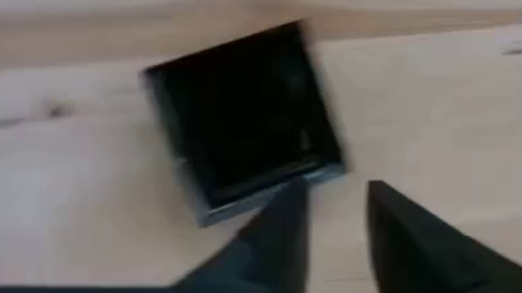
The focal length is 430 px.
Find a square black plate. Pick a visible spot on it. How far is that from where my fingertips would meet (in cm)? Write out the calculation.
Where the fingertips would meet: pixel (345, 203), depth ≈ 11.0 cm
Square black plate: pixel (245, 117), depth ≈ 17.6 cm
Ahead = object depth - fingertip depth = 17.6 - 11.0 = 6.6 cm
Right of the fingertips ≈ -3.4 cm
Down from the fingertips ≈ -2.3 cm
Distance = √(ahead² + right² + down²) = √(6.6² + (-3.4)² + (-2.3)²) = 7.8 cm
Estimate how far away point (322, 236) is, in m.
0.194
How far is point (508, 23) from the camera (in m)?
0.206
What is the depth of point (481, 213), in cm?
20.9
